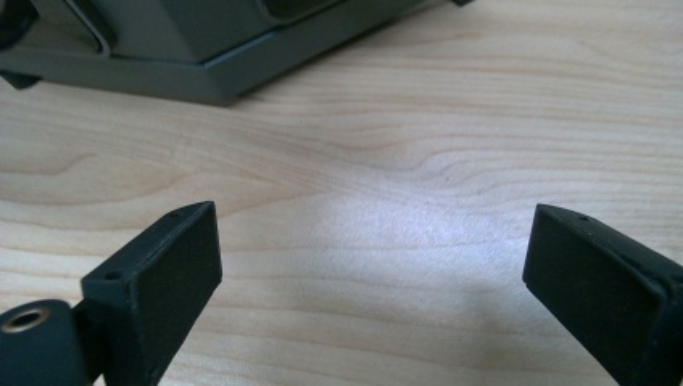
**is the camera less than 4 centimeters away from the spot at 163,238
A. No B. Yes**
A.

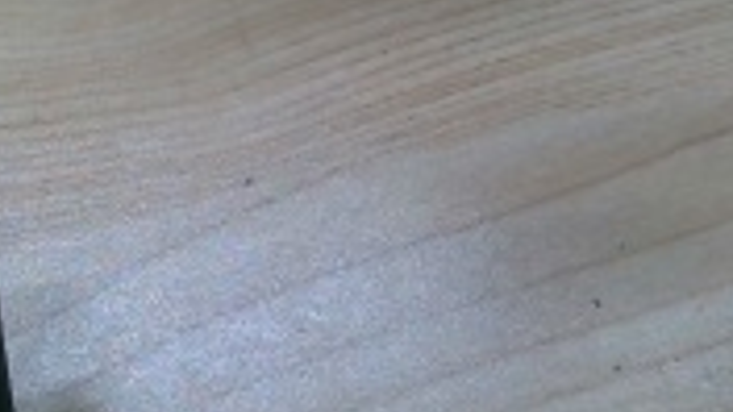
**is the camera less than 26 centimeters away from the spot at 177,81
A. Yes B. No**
A.

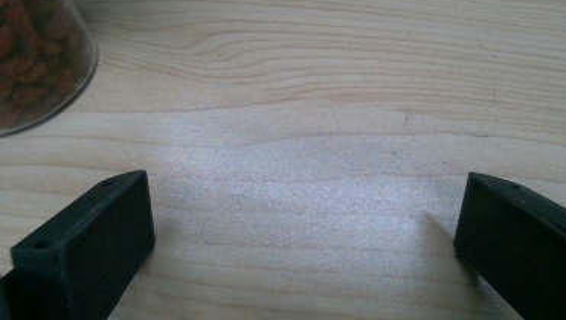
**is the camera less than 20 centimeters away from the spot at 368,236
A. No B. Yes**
B.

